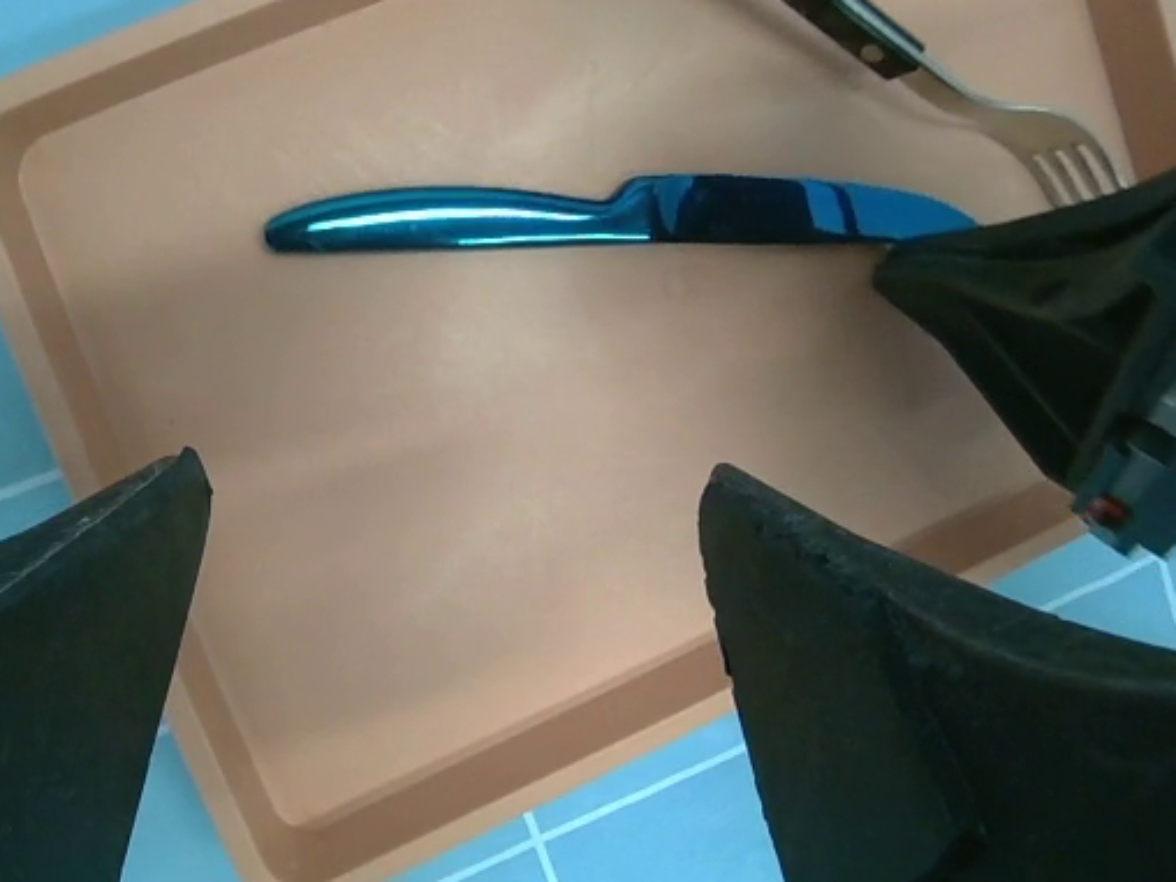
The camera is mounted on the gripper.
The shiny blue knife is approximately 0.6 inches in width.
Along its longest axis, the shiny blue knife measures 7.8 inches.
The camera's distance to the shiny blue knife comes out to 9.9 inches.
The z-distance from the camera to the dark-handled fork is 9.4 inches.
